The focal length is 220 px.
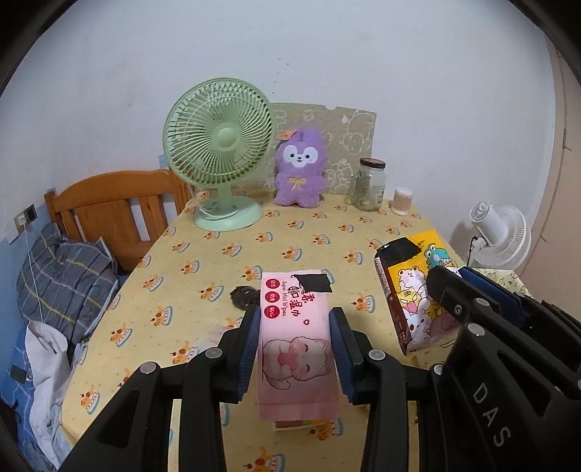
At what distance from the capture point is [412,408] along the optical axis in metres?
0.180

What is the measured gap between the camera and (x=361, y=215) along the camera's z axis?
564 mm

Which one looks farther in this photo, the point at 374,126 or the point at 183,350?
the point at 374,126

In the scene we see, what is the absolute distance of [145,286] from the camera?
0.322 metres

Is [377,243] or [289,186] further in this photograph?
[289,186]

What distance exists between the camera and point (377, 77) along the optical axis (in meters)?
0.461

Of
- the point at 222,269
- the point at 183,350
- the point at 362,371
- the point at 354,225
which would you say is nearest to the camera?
the point at 362,371

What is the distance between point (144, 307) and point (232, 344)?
295 millimetres

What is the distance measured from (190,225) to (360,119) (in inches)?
21.61

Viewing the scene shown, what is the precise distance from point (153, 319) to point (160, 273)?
10.7 centimetres

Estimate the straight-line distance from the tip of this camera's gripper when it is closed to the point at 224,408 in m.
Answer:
0.158

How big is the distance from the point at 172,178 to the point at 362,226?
1.907 feet

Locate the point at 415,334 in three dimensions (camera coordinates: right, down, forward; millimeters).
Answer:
(66, 43, 101)

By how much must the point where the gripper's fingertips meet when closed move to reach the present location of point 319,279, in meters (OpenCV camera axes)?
(0.017, -0.019, 0.008)

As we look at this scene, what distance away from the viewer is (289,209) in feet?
1.900

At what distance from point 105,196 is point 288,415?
37.35 inches

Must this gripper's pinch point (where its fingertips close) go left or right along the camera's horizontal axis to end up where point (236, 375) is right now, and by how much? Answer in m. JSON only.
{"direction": "left", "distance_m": 0.019}

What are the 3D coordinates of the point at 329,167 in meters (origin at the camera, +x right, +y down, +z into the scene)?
(0.111, -0.261, 0.636)

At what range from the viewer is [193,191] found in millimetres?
658

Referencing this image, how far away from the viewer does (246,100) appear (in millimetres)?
324

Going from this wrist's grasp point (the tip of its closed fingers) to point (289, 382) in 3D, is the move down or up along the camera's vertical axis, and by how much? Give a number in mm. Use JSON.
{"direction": "down", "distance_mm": 27}

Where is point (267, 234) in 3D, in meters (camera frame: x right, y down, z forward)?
(-0.055, -0.041, 0.472)

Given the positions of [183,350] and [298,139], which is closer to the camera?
[183,350]

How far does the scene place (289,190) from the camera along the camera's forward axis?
0.565 m

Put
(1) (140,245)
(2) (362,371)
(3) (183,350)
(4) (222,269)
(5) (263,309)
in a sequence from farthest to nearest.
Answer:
(1) (140,245) → (4) (222,269) → (3) (183,350) → (5) (263,309) → (2) (362,371)

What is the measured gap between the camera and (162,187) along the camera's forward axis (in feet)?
2.043

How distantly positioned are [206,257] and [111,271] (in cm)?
63.2
